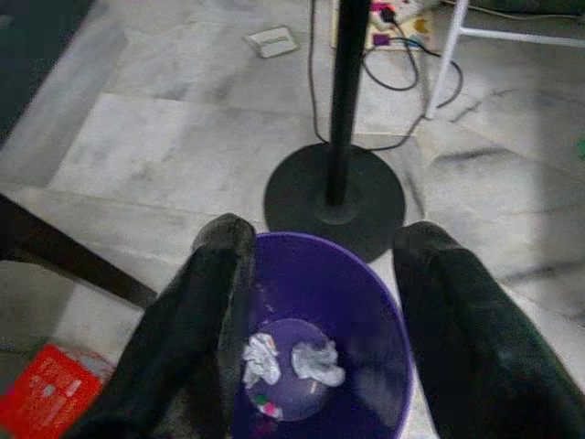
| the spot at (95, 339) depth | 67.0 centimeters |
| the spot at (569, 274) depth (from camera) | 68.6 centimeters |
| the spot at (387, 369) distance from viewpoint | 41.4 centimeters |
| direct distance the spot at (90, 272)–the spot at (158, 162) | 38.4 centimeters |
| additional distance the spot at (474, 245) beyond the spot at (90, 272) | 21.5 centimeters |
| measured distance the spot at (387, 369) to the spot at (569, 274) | 49.4 centimeters |
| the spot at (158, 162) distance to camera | 82.7 centimeters |
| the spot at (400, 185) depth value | 75.6 centimeters |
